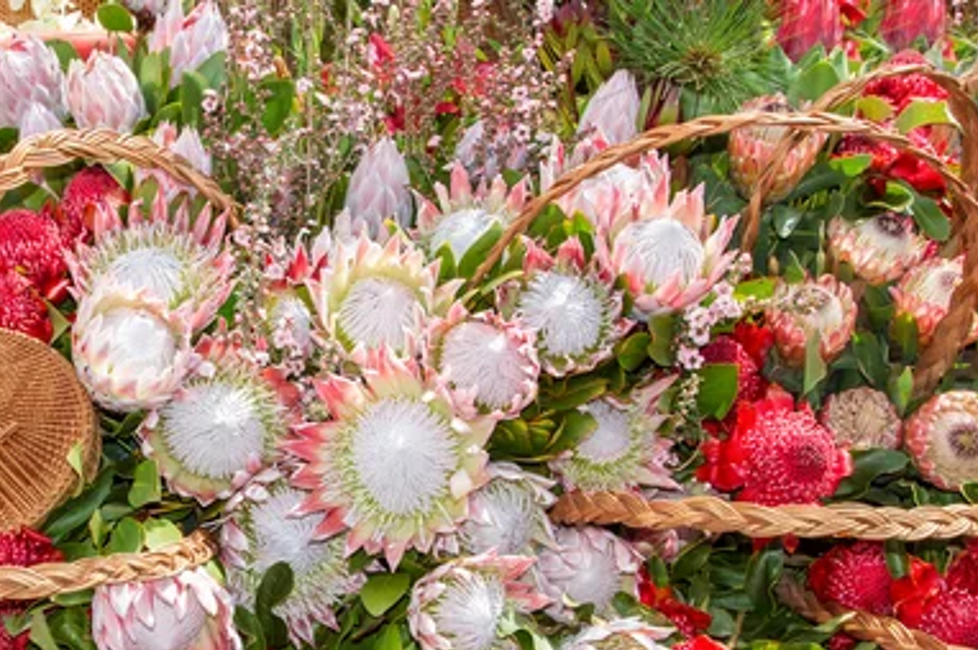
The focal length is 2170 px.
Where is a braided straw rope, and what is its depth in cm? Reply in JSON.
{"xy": [779, 518], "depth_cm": 207.2}
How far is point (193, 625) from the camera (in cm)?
204.6
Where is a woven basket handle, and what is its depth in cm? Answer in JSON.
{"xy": [828, 126], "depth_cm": 207.2}
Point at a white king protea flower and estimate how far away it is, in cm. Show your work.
Position in the image: (390, 459)
Endpoints: (380, 349), (398, 564)
Size in the image = √((398 - 380)² + (564 - 349)²) = 216 px
True size ≈ 20.6 cm
Depth = focal length · true size / size in the image = 2170 · 20.6 / 216 = 207.0 cm
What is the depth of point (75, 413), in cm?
217.7
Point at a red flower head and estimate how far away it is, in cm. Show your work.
Position in the image: (777, 454)
Endpoints: (705, 449), (851, 459)
Size in the image = √((851 - 705)² + (459 - 449)²) = 146 px
True size ≈ 14.6 cm
Depth = focal length · true size / size in the image = 2170 · 14.6 / 146 = 217.0 cm
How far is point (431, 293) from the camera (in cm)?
212.7
